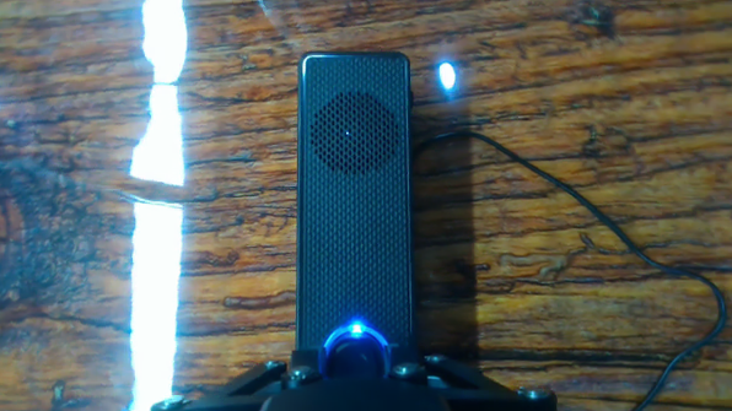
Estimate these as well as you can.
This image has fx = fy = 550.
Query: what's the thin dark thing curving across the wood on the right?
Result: a black cable
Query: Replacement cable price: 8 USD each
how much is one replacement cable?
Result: 8 USD
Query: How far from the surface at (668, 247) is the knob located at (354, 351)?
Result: 192 mm
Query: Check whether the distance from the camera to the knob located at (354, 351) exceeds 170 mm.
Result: Yes
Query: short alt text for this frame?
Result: Black device with round grille on a wooden surface
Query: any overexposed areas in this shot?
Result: yes, a blown-out bright strip on the left
